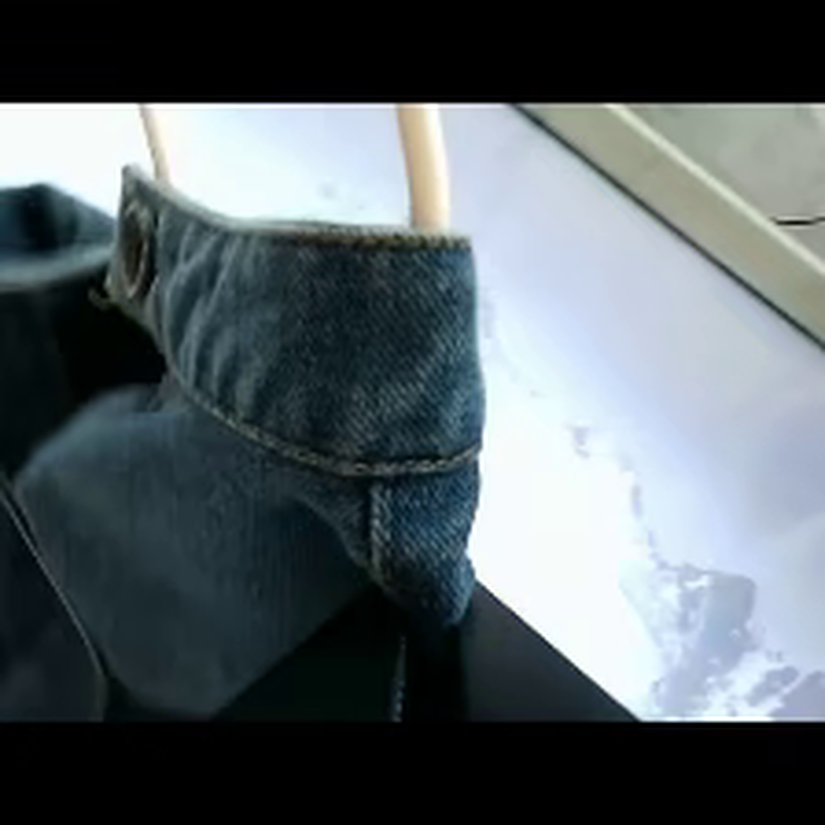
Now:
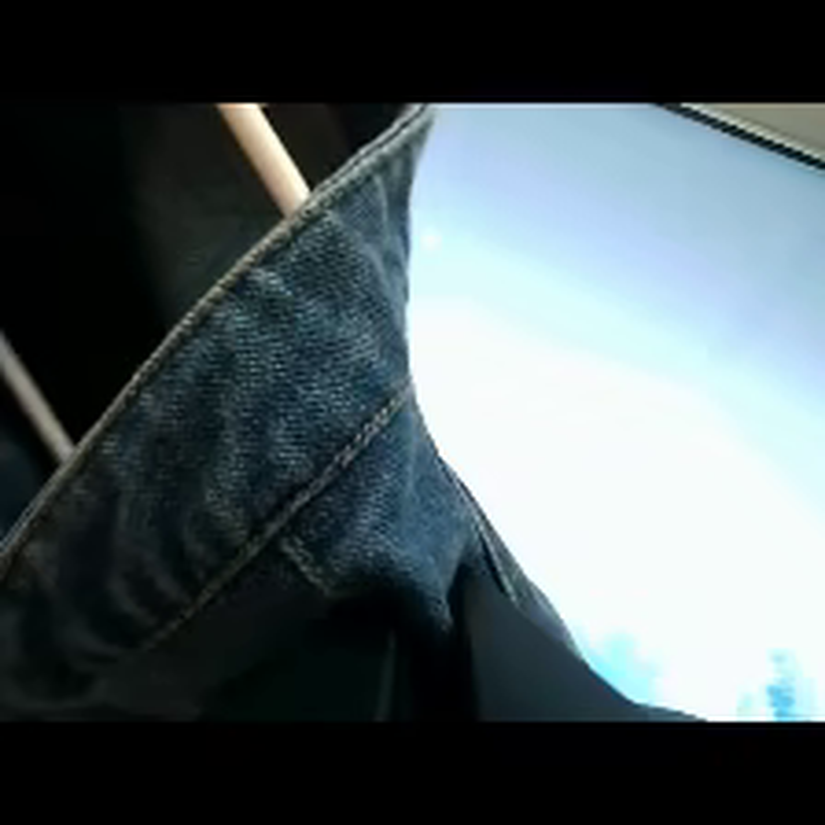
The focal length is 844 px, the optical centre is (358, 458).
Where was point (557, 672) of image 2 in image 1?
on the gripper
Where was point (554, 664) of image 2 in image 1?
on the gripper
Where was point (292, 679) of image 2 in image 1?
on the gripper
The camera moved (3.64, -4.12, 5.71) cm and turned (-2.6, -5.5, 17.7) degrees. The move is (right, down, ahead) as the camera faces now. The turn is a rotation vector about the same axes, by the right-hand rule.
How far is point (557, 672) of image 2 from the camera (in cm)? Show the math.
In image 1: it moves with the camera, so can't triangulate
Depth ≈ 11.6 cm
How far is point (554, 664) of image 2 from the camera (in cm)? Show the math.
In image 1: it moves with the camera, so can't triangulate
Depth ≈ 11.8 cm
